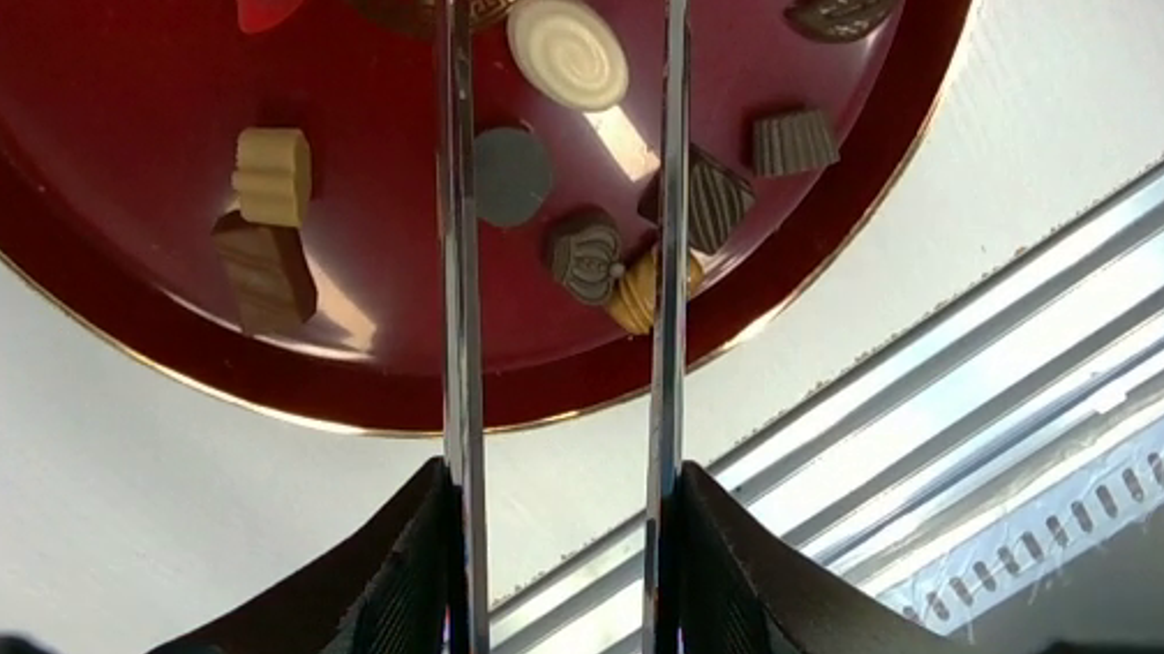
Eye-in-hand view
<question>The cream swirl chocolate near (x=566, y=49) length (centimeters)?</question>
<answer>About 3.9 cm.</answer>
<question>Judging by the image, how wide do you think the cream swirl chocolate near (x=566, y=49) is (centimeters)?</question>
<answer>The cream swirl chocolate near (x=566, y=49): about 2.6 cm.</answer>
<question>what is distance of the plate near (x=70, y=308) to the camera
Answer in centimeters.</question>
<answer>About 25.2 cm from the camera.</answer>
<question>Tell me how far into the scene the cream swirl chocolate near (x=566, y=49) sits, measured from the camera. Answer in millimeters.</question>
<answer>Approximately 248 mm.</answer>
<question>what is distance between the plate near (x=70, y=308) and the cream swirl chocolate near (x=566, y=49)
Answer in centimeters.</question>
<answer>Around 15.6 cm.</answer>
